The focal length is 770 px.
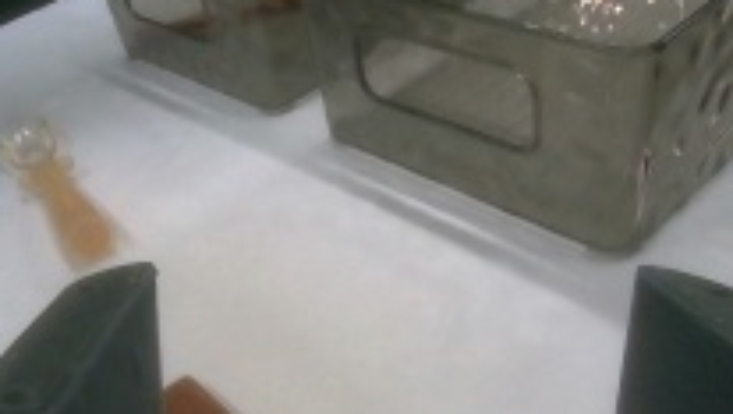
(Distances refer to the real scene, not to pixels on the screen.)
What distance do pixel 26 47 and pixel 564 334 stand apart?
0.411 m

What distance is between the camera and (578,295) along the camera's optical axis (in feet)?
0.829

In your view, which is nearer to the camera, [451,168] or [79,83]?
[451,168]

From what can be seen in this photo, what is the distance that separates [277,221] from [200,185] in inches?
2.03

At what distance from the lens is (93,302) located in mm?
85

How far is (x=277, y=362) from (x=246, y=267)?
0.053 metres

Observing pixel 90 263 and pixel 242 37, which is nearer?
pixel 90 263

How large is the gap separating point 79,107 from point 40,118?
22 mm

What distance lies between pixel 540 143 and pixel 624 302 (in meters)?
0.058

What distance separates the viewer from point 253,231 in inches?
12.07

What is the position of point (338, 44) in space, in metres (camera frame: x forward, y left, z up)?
(0.310, 0.012, 0.064)

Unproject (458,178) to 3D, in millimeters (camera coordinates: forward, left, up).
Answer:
(299, -35, 10)

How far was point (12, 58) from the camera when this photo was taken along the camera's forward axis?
48.9 centimetres

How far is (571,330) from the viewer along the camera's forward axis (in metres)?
0.241

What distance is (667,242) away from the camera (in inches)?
10.51

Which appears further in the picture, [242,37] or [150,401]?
[242,37]

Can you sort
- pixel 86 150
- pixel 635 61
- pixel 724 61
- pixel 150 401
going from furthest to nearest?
pixel 86 150 > pixel 724 61 > pixel 635 61 > pixel 150 401

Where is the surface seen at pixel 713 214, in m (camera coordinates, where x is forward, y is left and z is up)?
(0.275, -0.120, -0.003)

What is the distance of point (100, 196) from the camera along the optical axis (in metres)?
0.345

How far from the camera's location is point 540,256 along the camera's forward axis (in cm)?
27.0

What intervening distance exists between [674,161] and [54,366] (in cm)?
22.8

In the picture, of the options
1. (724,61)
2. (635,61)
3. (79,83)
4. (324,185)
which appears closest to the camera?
(635,61)

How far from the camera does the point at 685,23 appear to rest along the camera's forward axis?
0.225 m
